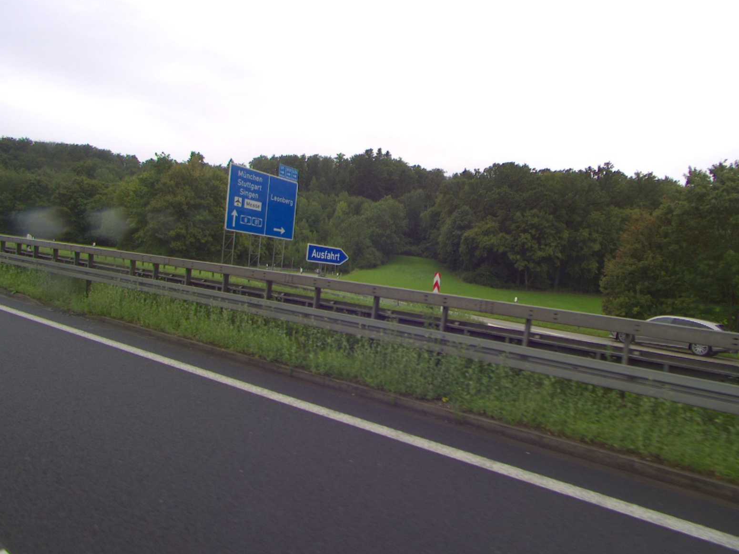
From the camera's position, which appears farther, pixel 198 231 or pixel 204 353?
pixel 198 231

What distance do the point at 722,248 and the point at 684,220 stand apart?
245cm

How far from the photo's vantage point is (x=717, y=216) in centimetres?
2199

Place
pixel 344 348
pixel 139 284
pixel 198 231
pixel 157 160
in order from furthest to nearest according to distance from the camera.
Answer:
pixel 157 160, pixel 198 231, pixel 139 284, pixel 344 348

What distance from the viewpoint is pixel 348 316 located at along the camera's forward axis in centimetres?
795

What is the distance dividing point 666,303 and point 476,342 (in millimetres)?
25183

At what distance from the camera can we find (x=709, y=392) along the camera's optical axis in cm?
513

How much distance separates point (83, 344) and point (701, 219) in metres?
27.1

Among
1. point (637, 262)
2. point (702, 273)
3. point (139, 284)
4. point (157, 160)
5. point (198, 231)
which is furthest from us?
point (157, 160)

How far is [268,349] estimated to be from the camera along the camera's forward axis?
8260 mm

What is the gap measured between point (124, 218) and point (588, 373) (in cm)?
7252

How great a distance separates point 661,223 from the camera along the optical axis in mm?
26038

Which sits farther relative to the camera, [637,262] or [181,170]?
[181,170]

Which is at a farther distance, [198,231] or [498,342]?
[198,231]

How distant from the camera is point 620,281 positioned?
26.6 m

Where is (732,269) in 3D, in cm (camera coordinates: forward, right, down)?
(2190, 1749, -36)

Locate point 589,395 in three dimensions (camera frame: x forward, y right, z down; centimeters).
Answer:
(575, 276, 143)

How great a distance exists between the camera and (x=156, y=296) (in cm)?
1108

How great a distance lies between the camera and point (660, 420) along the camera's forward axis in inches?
206

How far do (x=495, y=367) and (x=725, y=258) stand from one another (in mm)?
26449

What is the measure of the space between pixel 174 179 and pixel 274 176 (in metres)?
22.1

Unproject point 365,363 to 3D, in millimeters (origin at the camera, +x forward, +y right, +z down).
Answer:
(7268, -54, 1291)

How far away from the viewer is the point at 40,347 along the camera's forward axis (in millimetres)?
7196
